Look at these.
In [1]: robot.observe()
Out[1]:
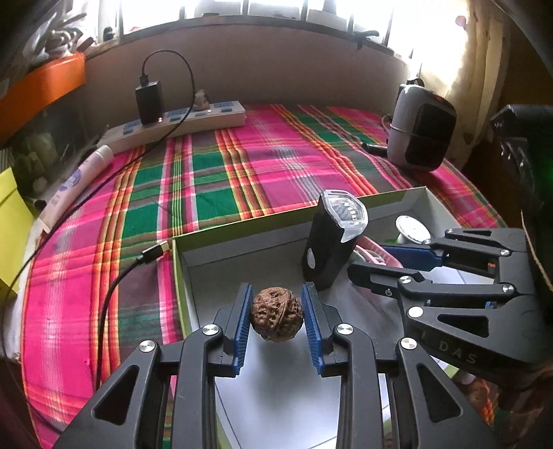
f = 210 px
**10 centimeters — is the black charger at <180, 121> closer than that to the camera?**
no

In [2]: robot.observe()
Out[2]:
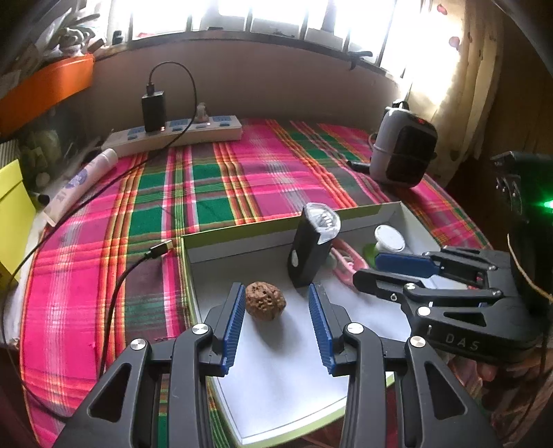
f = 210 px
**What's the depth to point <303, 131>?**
43.1 centimeters

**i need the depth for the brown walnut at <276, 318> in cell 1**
9.8 centimeters

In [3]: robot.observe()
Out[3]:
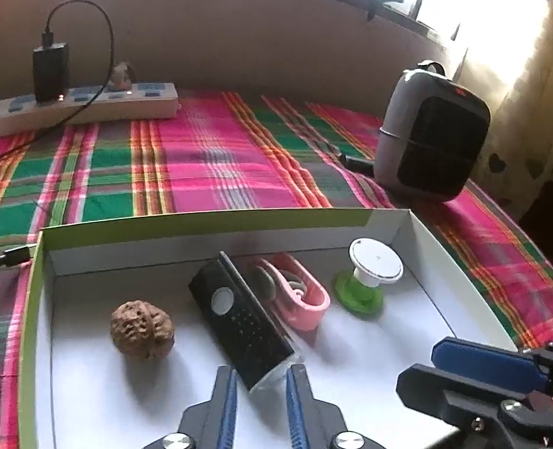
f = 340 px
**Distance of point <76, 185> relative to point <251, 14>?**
41.2 centimeters

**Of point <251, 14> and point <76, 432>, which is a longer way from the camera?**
point <251, 14>

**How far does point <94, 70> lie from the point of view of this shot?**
43.5 centimeters

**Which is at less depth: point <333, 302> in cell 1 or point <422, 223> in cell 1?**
point <333, 302> in cell 1

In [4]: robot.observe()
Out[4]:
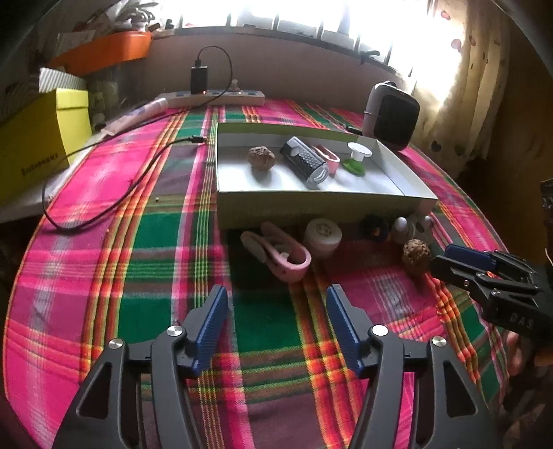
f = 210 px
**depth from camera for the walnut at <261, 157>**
20.7 centimeters

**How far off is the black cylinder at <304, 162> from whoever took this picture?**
21.4 centimeters

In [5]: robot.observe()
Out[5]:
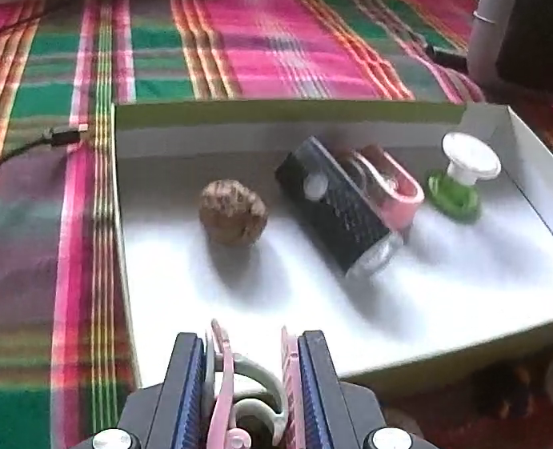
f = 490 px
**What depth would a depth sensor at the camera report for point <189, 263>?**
20.3 centimeters

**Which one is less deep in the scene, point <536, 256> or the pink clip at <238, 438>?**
the pink clip at <238, 438>

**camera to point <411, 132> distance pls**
28.1 centimeters

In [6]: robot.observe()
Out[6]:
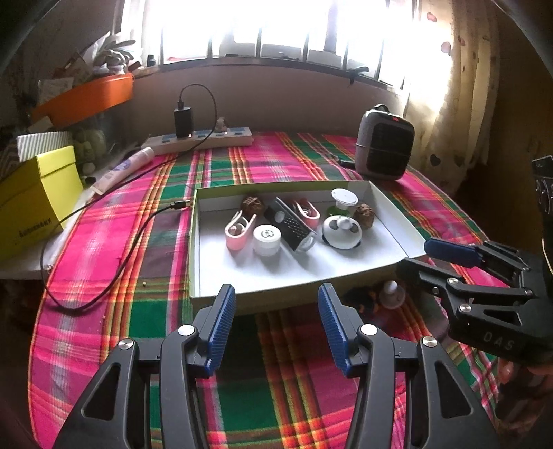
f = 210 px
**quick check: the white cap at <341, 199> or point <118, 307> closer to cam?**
point <118, 307>

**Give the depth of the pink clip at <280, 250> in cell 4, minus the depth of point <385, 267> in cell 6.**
-2.9 centimeters

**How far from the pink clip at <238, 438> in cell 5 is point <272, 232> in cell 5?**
12.6 centimeters

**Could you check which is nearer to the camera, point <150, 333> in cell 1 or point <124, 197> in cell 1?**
point <150, 333> in cell 1

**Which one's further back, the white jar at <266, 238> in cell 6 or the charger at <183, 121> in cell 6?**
the charger

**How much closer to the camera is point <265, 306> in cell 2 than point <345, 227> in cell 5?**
7.3 centimeters

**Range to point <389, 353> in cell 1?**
6.4 centimeters

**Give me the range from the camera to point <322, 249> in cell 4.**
14.8 centimeters

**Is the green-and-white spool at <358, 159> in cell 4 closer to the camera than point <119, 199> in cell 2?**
no

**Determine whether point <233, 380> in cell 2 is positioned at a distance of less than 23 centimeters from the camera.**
yes

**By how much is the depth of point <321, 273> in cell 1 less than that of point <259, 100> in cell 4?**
29.0 centimeters

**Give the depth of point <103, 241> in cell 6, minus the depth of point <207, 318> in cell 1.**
8.0 centimeters

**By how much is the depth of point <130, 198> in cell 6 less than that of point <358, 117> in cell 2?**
30.0 centimeters

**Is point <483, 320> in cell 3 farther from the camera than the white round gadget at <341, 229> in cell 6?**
no

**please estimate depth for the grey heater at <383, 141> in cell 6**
32.7 centimeters

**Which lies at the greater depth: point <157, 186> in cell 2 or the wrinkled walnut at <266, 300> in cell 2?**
point <157, 186> in cell 2

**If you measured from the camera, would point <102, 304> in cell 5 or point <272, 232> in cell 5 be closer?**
point <102, 304> in cell 5

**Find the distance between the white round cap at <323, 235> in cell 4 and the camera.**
15.0 centimeters

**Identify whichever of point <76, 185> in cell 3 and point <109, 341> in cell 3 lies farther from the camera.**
point <76, 185> in cell 3

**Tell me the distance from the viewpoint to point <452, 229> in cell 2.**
28.3 centimeters

